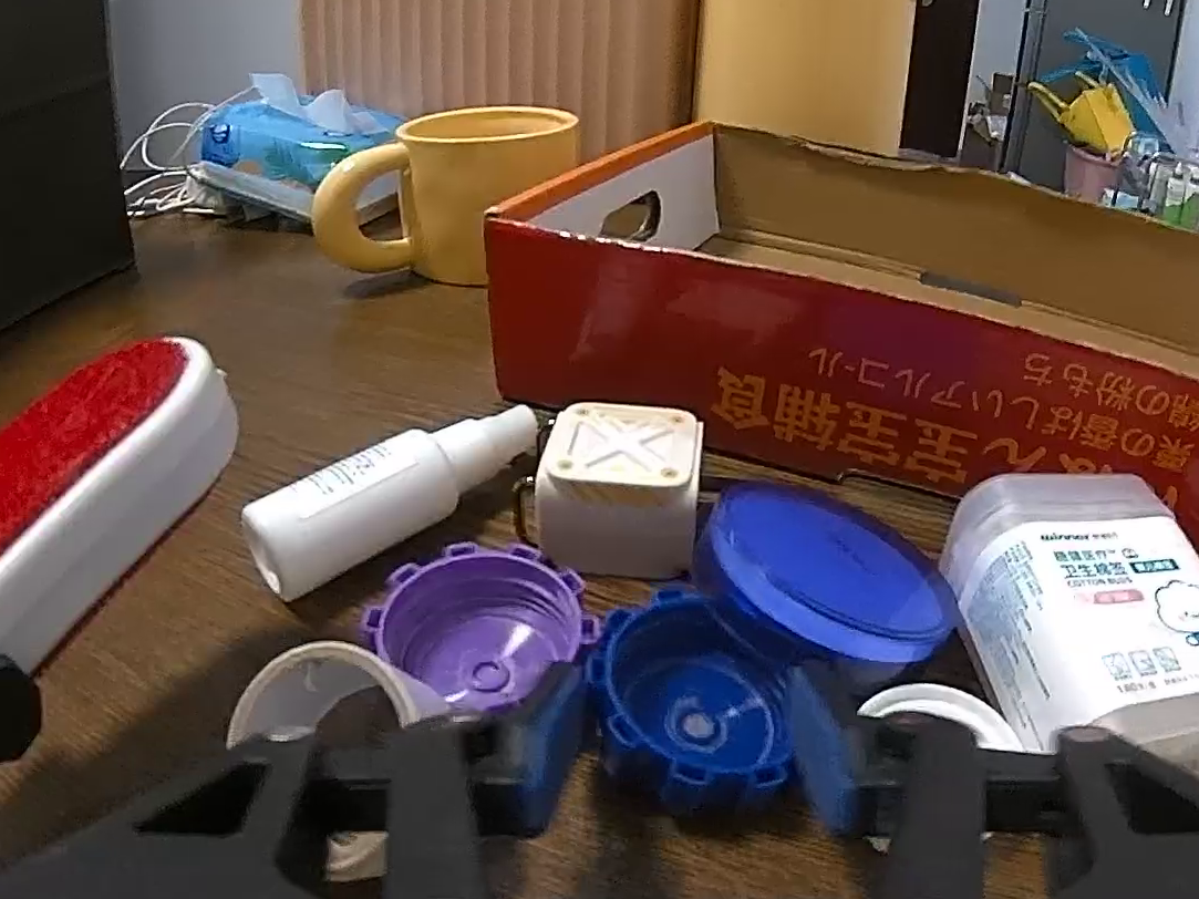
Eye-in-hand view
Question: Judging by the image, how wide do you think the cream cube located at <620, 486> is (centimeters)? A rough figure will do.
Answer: 4 centimeters

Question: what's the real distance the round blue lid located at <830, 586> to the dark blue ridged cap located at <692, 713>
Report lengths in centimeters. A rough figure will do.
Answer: Close to 4 centimeters.

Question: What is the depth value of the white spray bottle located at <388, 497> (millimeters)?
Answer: Roughly 219 millimeters.

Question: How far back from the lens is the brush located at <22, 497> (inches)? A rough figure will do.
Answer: It's about 4 inches away.

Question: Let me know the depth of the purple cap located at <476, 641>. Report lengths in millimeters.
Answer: About 199 millimeters from the camera.

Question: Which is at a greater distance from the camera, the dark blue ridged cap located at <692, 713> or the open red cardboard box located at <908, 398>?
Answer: The open red cardboard box is further.

